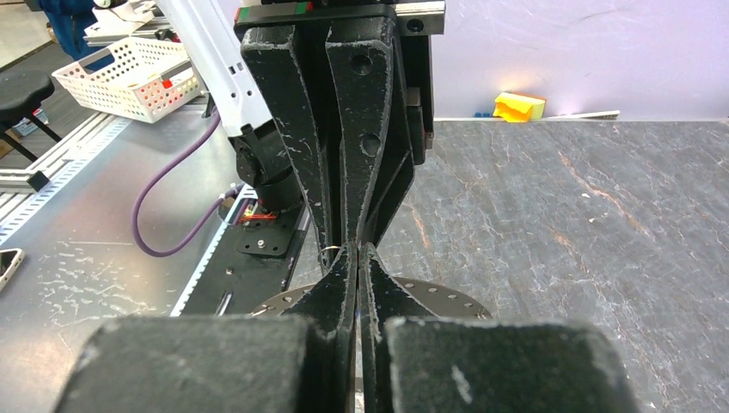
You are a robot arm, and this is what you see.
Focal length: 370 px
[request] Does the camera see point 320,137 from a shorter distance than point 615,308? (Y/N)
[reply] Y
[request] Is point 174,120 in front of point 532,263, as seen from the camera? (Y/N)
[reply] N
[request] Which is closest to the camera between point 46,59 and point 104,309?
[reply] point 104,309
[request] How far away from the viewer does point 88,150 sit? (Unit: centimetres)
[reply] 73.1
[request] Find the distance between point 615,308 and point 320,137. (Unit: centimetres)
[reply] 40.1
